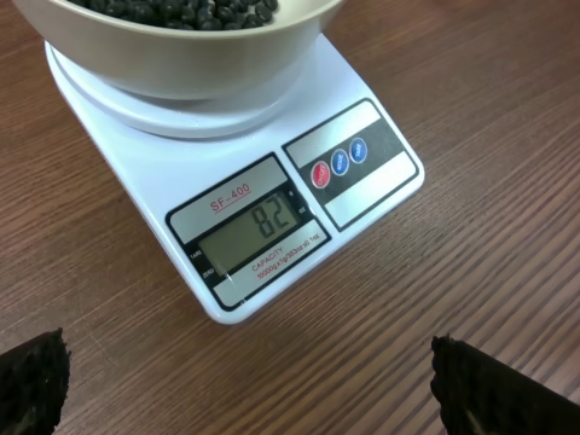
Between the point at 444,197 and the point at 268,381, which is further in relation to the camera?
the point at 444,197

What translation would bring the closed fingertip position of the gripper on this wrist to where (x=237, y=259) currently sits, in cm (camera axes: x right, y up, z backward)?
(-1.7, 1.4, -9.5)

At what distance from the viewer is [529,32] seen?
33.6 centimetres

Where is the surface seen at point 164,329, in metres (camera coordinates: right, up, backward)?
(-0.062, -0.055, -0.189)

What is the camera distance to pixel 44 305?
6.98 inches

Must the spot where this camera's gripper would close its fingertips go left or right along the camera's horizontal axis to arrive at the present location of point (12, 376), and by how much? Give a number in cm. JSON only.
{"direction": "left", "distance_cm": 4.5}

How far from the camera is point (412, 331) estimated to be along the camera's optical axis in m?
0.224

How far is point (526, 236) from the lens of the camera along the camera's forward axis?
0.875ft

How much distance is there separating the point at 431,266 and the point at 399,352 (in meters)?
0.055

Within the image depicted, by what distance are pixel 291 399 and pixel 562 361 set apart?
168 millimetres

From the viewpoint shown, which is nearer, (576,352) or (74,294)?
(74,294)

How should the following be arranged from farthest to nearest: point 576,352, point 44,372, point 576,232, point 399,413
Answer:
1. point 576,232
2. point 576,352
3. point 399,413
4. point 44,372

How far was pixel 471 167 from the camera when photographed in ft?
0.895

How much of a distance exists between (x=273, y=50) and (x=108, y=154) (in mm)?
97

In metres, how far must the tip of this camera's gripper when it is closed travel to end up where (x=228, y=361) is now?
0.107

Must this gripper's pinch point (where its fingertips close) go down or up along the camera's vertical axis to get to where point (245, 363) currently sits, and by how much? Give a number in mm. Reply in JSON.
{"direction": "down", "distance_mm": 39}

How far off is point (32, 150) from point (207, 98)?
107 millimetres

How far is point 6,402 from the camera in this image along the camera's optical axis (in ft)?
0.227

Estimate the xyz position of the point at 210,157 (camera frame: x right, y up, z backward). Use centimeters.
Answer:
(-4.0, 3.0, -19.7)

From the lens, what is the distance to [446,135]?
27.6 cm

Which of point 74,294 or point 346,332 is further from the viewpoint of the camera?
point 346,332

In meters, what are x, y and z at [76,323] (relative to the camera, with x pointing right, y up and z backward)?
(-0.102, -0.051, -0.179)

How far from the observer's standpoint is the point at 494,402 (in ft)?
0.256

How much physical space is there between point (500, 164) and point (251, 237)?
0.191 meters

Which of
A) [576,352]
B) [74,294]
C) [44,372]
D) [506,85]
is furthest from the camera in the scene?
[506,85]

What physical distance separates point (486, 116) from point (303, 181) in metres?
0.165

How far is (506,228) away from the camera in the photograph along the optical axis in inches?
10.41
